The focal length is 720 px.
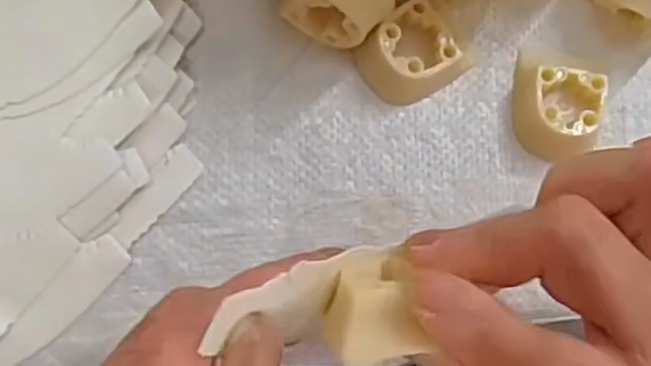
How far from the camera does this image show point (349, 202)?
0.962 ft

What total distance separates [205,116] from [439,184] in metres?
0.098

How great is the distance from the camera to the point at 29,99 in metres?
0.289

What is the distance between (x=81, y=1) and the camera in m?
0.283

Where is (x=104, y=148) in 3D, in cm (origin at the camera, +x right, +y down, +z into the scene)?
(-8.1, -1.2, 28.3)

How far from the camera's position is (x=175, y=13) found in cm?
29.8

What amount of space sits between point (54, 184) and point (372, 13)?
0.135 m

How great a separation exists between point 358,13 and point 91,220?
0.127 m

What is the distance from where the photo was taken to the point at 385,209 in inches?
11.52

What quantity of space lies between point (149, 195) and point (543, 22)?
0.179 meters

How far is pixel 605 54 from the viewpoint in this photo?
0.304 metres

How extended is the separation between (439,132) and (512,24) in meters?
0.058

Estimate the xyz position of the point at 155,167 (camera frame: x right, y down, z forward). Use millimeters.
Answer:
(-64, -6, 291)

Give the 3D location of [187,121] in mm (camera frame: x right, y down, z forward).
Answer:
(-53, -24, 297)

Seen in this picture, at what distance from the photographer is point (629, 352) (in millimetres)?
157

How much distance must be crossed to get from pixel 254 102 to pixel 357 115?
0.042m

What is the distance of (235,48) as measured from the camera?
306mm

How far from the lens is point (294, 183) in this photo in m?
0.294
